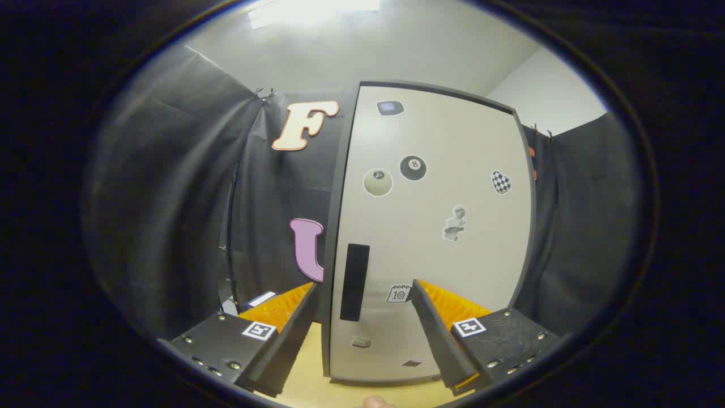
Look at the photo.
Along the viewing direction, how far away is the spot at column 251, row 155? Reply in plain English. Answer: Depth: 23.3 inches.
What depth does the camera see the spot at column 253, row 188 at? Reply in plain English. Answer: 22.9 inches, roughly.
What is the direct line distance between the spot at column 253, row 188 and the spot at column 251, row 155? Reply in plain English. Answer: They're about 6.2 inches apart.
